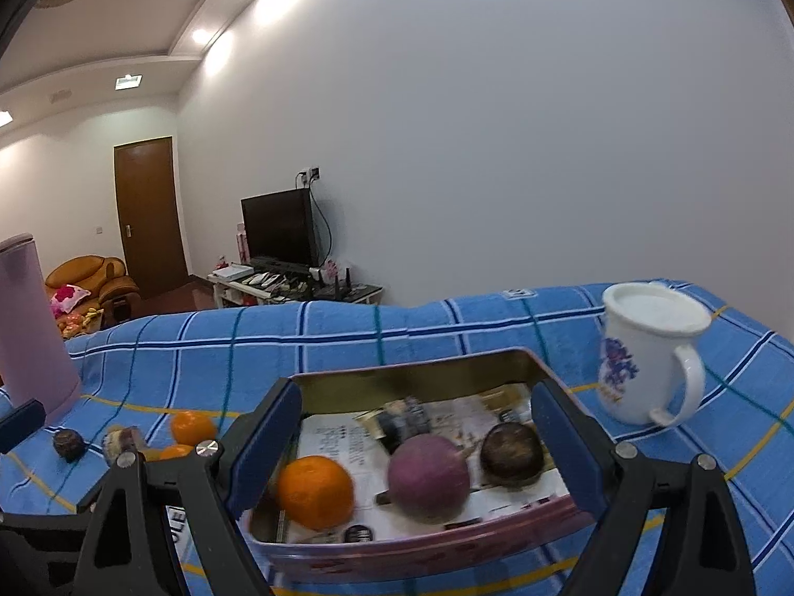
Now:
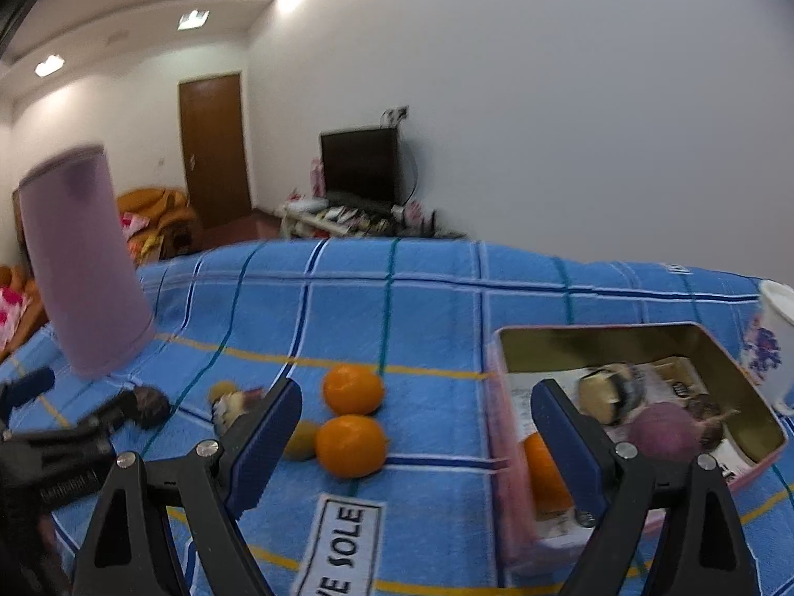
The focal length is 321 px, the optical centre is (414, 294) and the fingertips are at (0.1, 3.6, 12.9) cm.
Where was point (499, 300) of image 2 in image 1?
[316, 351]
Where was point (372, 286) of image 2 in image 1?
[221, 347]
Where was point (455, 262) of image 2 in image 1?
[283, 323]
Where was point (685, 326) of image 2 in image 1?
[509, 352]
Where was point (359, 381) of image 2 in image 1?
[196, 421]
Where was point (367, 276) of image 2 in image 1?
[218, 339]
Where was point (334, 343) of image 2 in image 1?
[195, 395]
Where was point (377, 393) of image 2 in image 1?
[209, 430]
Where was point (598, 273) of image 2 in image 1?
[417, 314]
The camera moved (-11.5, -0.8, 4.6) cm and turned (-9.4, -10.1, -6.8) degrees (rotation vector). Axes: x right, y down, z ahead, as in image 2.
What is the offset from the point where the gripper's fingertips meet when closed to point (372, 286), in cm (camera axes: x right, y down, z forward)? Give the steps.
In image 1: (221, 347)
Lens distortion: too large to triangulate
Depth: about 28.0 cm
Right of the camera = (x - centre x) * depth / focal length = (372 - 414) * 28.0 / 321 = -3.7 cm
Down from the camera = (y - centre y) * depth / focal length = (286 - 294) * 28.0 / 321 = -0.7 cm
From the fingertips = (right, down, depth) - fingertips = (-3.7, -0.7, 28.0) - (0.1, 3.6, 12.9) = (-3.8, -4.3, 15.1) cm
Between the fingers? no
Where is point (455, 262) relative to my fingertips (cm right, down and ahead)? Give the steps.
In image 1: (283, 323)
Lens distortion: too large to triangulate
Depth: about 28.6 cm
Right of the camera = (x - centre x) * depth / focal length = (455 - 414) * 28.6 / 321 = 3.7 cm
Down from the camera = (y - centre y) * depth / focal length = (262 - 294) * 28.6 / 321 = -2.9 cm
From the fingertips = (right, down, depth) - fingertips = (3.7, -2.9, 28.6) - (0.1, 3.6, 12.9) = (3.6, -6.5, 15.7) cm
Between the fingers? no
